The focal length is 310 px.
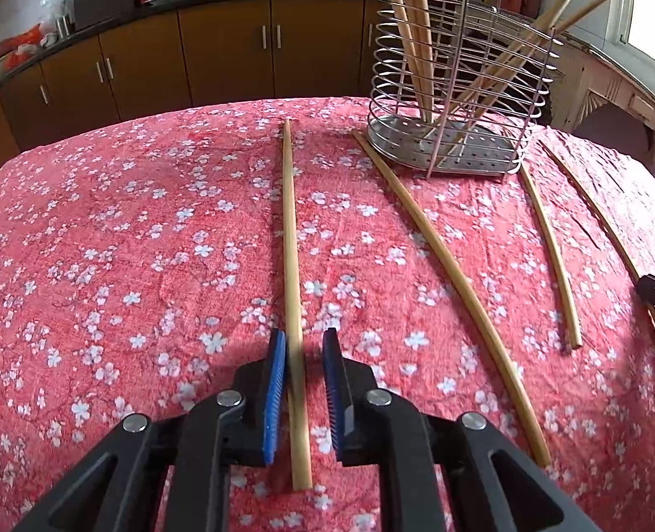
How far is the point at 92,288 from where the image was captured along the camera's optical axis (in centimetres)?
13.7

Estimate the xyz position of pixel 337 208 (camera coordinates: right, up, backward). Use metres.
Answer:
(0.006, 0.035, -0.186)

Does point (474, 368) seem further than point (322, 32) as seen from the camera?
No

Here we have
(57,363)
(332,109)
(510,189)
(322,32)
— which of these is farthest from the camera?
(322,32)

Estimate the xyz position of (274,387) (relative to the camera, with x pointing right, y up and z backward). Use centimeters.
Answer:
(-1.5, -3.6, -8.5)

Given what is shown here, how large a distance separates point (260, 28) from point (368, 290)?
128.0cm

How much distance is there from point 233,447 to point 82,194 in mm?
242

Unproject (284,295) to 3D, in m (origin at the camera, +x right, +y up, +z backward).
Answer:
(-0.021, -0.014, -0.146)

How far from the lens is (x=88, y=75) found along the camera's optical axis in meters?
0.873

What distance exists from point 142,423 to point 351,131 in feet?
0.827

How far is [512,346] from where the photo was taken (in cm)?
13.4

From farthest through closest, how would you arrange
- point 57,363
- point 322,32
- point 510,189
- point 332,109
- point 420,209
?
point 322,32 > point 332,109 > point 510,189 > point 420,209 > point 57,363

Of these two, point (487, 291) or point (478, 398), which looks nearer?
point (478, 398)

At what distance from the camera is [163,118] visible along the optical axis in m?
0.271

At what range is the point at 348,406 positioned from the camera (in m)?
0.076

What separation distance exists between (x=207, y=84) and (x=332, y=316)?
4.462ft

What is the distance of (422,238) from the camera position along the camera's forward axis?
0.575 feet

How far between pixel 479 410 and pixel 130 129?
37.6 centimetres

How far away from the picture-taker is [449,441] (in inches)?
2.67

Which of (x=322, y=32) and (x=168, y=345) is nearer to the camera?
(x=168, y=345)

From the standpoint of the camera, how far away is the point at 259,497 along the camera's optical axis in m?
0.089

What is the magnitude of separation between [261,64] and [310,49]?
0.216 metres

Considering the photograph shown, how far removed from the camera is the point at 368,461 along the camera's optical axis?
0.066 m
